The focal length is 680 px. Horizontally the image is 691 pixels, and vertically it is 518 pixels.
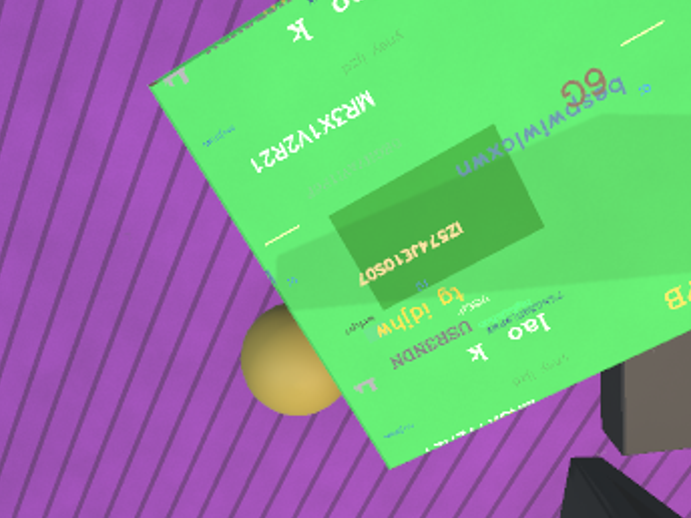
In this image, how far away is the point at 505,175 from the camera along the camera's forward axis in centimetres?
16.9

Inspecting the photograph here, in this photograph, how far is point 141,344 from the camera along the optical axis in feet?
0.903

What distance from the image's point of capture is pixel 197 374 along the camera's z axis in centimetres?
28.1

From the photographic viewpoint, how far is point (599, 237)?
176mm

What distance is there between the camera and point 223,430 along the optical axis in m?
0.291

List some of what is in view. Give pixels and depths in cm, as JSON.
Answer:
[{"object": "ball", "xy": [286, 366], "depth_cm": 23.7}, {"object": "box", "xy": [577, 99], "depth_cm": 16.5}]

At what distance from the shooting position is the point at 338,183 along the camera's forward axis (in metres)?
0.167

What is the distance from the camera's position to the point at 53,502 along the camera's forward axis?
297 mm

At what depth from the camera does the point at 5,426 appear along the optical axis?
0.283 metres
